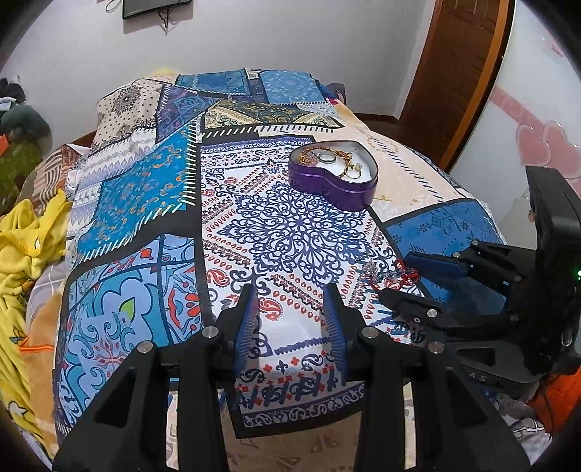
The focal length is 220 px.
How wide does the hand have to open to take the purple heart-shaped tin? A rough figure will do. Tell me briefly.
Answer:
Around 9 centimetres across.
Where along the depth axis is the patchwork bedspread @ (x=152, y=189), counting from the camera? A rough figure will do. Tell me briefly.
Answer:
That's 21 centimetres.
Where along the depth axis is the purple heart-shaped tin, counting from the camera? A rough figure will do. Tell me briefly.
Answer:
21 centimetres.
